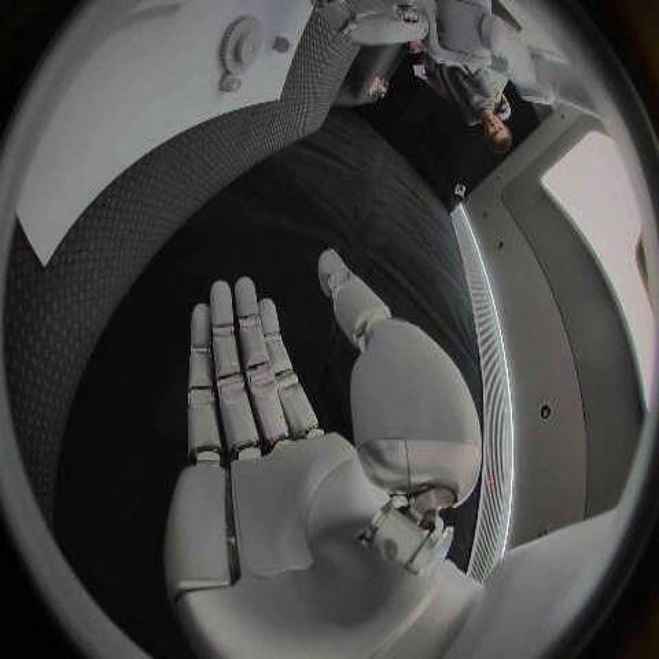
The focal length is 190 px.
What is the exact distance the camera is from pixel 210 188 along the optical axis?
0.795 ft

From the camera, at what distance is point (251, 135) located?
25.3cm

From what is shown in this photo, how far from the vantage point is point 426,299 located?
0.964 m

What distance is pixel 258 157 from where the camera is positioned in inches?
12.86

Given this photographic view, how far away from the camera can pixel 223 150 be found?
0.691 ft

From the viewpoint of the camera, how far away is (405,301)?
0.845 metres
